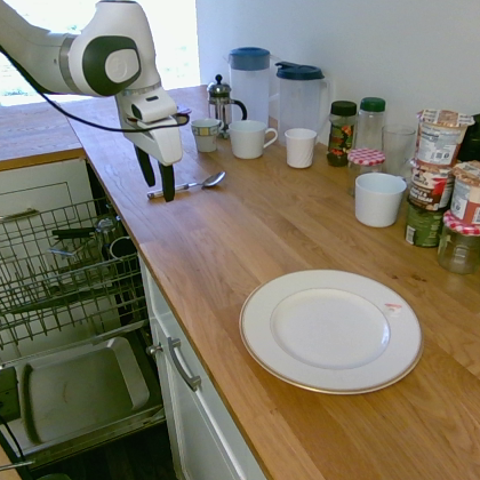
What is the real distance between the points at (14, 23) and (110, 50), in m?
0.139
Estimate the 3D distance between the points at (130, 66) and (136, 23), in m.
0.074
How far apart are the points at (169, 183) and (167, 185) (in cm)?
0.6
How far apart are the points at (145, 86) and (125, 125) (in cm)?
14.6
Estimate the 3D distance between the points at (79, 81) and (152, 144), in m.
0.164
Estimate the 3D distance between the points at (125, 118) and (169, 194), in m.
0.171
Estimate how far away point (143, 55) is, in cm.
70.9
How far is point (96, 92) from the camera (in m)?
0.652
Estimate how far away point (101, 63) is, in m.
0.630
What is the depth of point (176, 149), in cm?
75.9
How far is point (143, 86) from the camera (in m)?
0.733
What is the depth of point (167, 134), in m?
0.740
